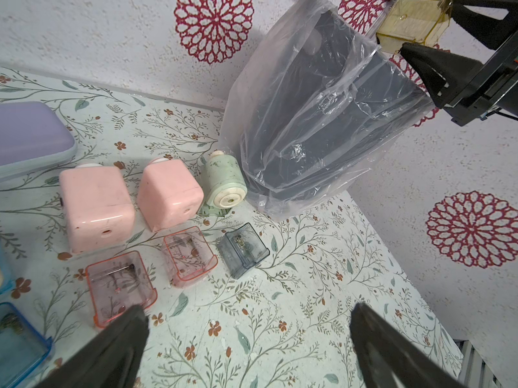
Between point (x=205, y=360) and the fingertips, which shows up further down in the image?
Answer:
point (x=205, y=360)
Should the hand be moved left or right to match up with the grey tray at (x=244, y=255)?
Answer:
left
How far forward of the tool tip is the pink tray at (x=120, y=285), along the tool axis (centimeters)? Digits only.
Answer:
10.6
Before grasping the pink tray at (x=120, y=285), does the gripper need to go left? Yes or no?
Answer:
yes
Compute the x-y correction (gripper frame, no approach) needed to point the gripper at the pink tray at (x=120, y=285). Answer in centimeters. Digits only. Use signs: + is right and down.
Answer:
-14.5, 10.4
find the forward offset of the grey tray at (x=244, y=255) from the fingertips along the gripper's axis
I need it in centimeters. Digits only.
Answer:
19.4
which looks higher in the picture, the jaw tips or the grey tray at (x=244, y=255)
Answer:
the grey tray at (x=244, y=255)
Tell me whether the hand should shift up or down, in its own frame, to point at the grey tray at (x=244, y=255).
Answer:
down
